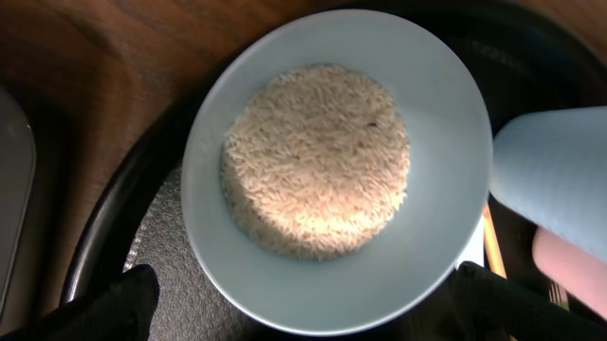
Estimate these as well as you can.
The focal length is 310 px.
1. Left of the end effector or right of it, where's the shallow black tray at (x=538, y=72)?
right
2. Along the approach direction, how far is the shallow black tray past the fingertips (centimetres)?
about 10.8 cm
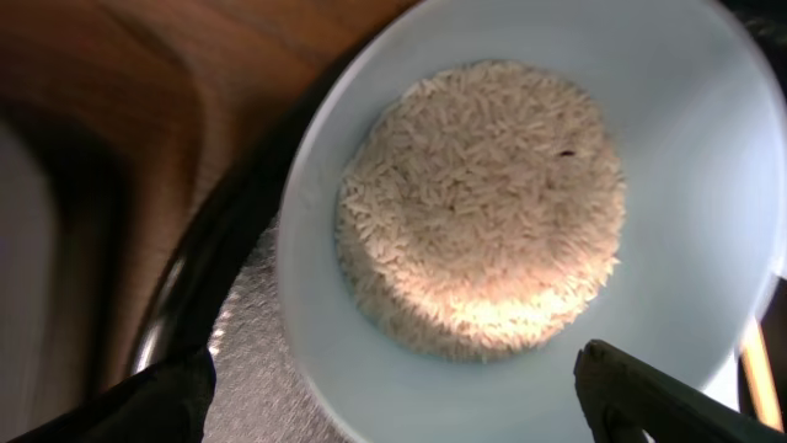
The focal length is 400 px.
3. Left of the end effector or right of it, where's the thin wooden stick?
right
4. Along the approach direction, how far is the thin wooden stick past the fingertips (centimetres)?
about 5.1 cm
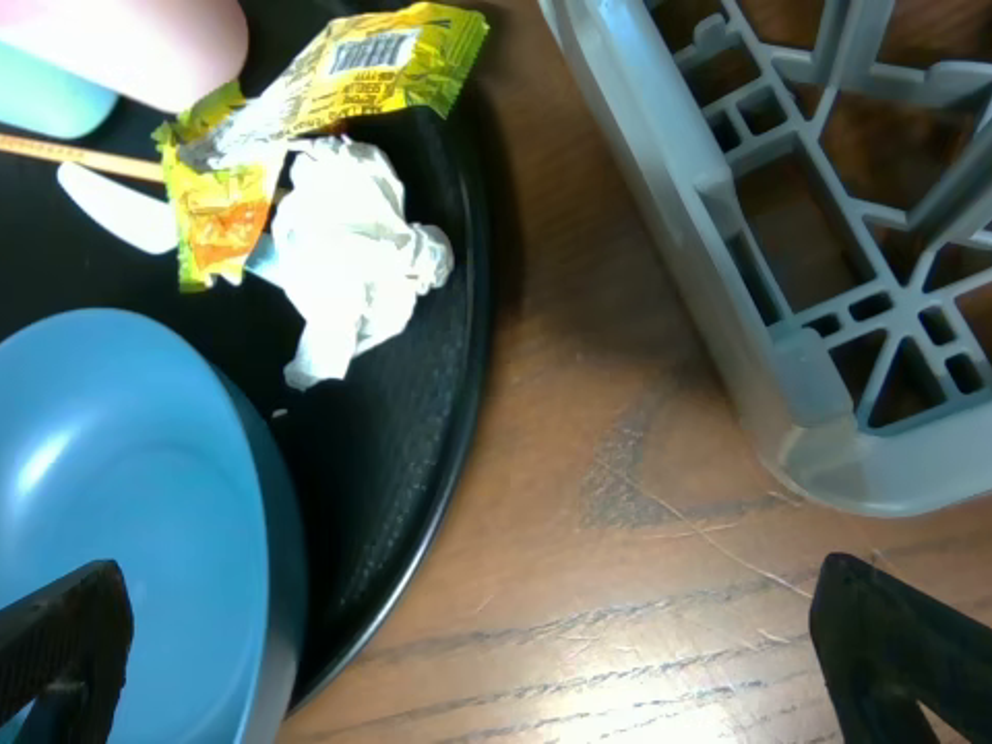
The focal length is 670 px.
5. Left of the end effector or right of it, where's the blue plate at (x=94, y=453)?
left
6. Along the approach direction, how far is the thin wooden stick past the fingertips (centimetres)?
about 25.6 cm
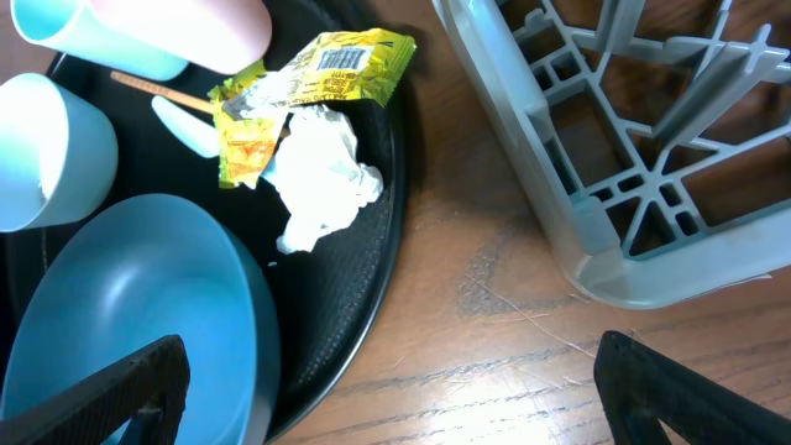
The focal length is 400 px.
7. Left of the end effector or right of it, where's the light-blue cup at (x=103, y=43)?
left
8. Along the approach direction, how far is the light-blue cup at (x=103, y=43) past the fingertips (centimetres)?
about 19.1 cm
